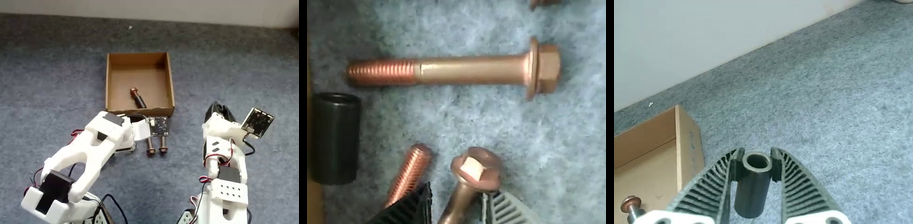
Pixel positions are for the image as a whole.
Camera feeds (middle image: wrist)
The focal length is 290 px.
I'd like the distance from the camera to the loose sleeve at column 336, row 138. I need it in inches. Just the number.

4.4

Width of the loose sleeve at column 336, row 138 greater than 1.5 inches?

no

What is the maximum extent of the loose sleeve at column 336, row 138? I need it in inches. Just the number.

1.5

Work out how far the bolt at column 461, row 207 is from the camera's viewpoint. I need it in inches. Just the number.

4.7

